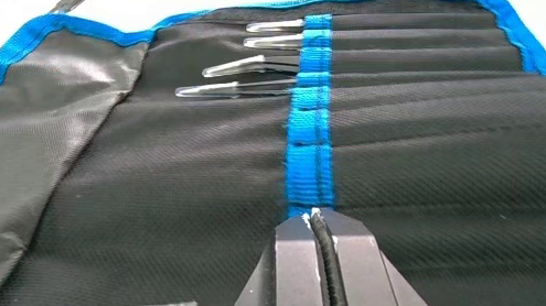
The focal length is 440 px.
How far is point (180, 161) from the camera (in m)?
0.143
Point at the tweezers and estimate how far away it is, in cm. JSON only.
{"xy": [261, 63], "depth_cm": 18.1}
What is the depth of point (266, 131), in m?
0.148
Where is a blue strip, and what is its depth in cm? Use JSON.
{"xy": [310, 178], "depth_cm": 12.4}
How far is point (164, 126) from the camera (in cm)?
15.9
